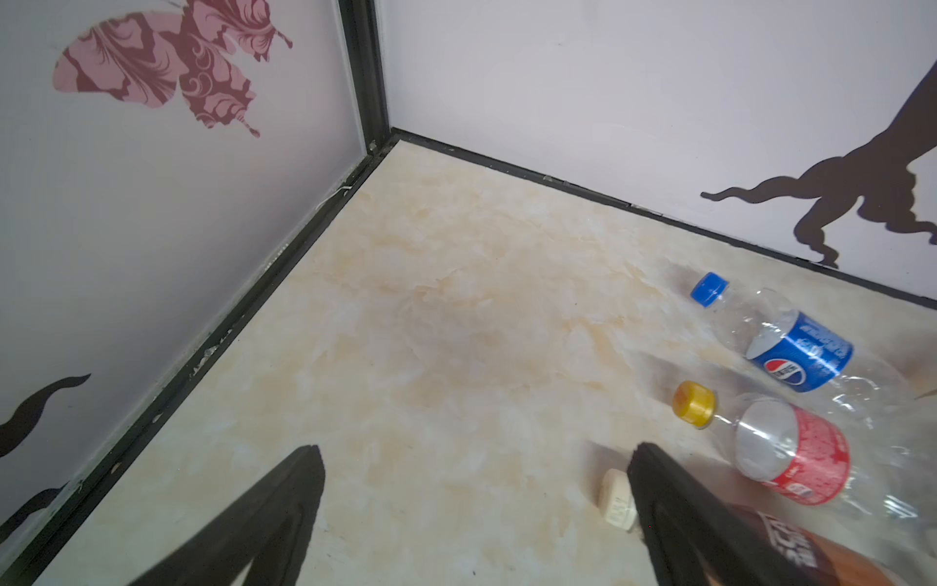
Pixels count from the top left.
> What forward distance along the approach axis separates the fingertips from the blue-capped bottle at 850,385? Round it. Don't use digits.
fourteen centimetres
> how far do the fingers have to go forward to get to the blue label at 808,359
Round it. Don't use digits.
fifteen centimetres
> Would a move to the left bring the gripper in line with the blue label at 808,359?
nope
